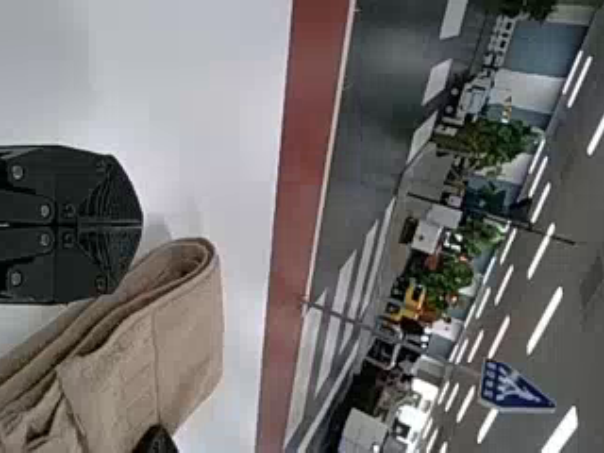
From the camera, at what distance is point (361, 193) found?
4541mm

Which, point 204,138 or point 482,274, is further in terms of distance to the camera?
point 482,274

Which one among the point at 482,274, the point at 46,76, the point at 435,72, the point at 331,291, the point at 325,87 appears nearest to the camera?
the point at 46,76

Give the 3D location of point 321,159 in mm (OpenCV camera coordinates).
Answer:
(145, -505, 3099)

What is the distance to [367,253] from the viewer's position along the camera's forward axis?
5.871 metres

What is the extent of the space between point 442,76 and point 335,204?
15.341 feet

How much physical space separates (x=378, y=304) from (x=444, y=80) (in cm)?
440.8

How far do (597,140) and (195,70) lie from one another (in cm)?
866.0

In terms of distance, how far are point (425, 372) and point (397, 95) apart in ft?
31.075

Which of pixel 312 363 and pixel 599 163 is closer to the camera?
pixel 312 363

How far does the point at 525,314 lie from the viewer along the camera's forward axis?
7.770m

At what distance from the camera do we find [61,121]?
22.7 cm

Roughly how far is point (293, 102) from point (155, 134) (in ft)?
7.155

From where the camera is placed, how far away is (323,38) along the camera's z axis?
8.155 ft

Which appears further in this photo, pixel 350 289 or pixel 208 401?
pixel 350 289

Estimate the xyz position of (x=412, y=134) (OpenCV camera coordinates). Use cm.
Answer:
(164.2, -137.1, 621.4)

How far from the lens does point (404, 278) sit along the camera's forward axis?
396.85 inches

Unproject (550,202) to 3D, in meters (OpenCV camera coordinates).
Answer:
(5.401, -0.515, 9.196)

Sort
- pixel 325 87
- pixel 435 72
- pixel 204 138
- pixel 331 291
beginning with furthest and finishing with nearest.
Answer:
pixel 435 72
pixel 331 291
pixel 325 87
pixel 204 138

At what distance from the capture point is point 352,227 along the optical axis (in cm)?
458.4

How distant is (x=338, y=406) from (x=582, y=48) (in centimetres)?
1217.5

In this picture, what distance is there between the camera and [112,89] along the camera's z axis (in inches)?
9.89

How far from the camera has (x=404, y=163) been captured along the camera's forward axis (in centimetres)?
642.1
